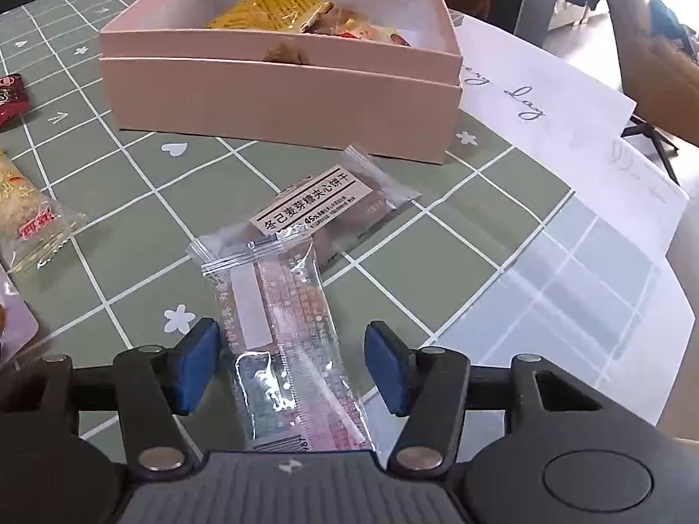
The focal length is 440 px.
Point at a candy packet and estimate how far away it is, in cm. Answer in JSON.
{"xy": [295, 401], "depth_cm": 12.5}
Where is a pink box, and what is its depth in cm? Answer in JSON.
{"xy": [175, 75], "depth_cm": 22.1}
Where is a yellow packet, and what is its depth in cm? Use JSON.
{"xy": [285, 9], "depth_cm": 30.2}
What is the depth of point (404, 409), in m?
0.09
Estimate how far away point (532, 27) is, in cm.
175.0
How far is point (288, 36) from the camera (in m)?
0.20
